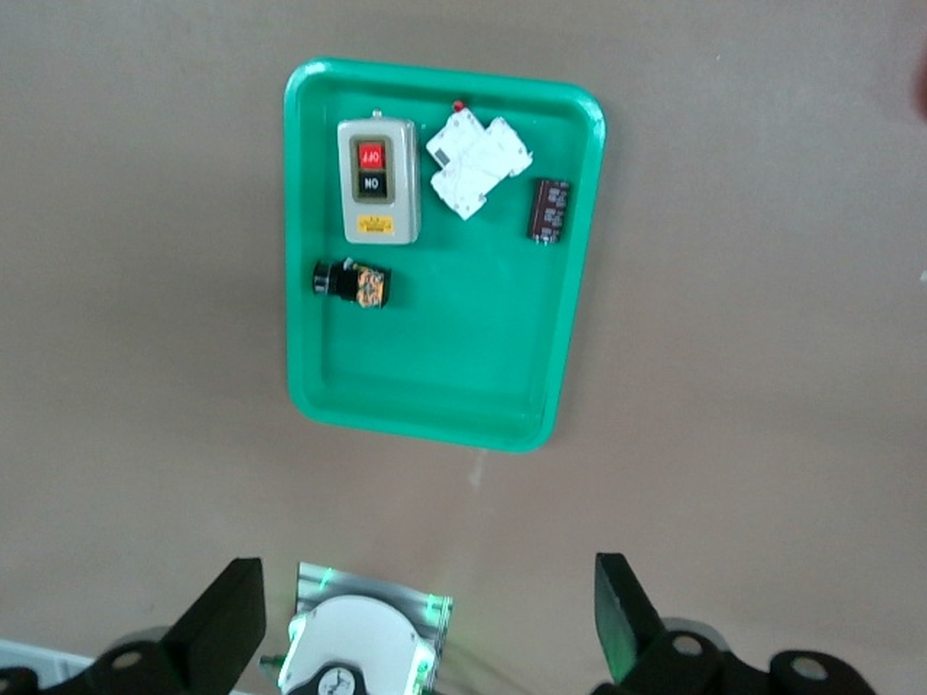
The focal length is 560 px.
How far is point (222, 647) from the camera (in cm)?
12.4
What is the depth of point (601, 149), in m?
0.440
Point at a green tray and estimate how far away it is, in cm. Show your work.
Pixel: (458, 362)
Opposite edges: (404, 435), (450, 71)
Apparent size = sqrt((450 - 404)^2 + (435 - 71)^2) = 367 px
Actual size ≈ 33.2 cm
Distance from the camera = focal length * actual size / apparent size = 560 * 33.2 / 367 = 50.7 cm
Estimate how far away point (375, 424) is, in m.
0.566
